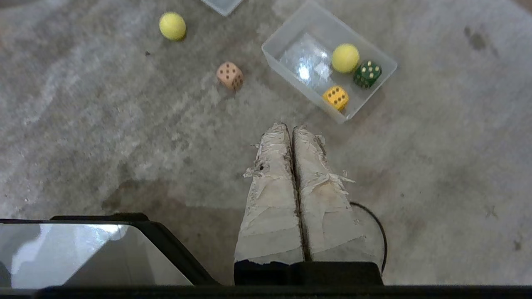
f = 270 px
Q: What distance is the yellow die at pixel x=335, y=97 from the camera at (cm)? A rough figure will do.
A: Roughly 61 centimetres from the viewpoint.
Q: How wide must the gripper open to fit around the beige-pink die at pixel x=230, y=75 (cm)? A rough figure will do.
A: Something like 7 centimetres.
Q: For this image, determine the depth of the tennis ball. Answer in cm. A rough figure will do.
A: It's roughly 63 centimetres from the lens.
